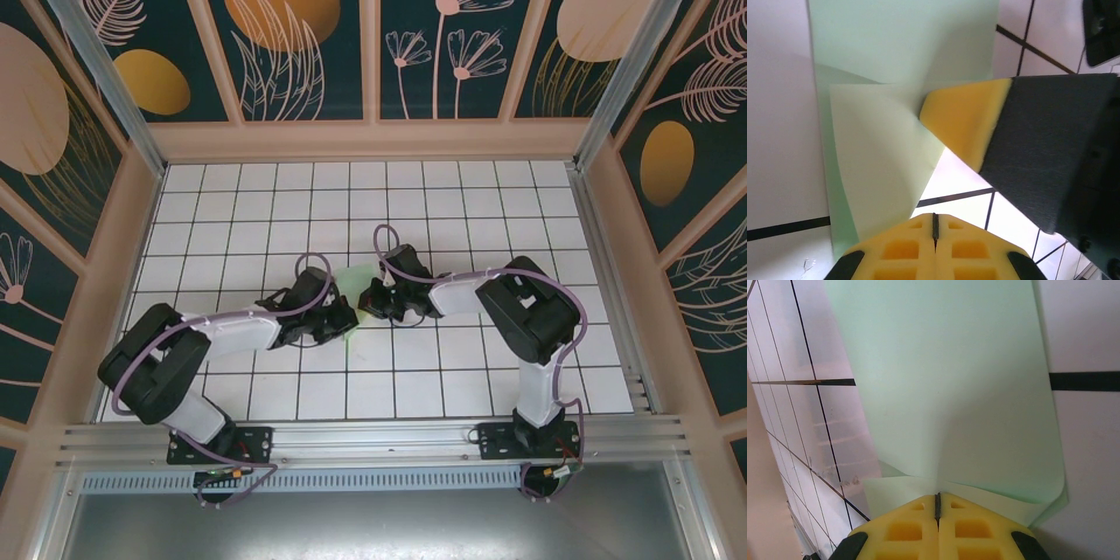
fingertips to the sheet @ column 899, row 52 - 2 cm to the left; 6 cm up; 3 cm forward.
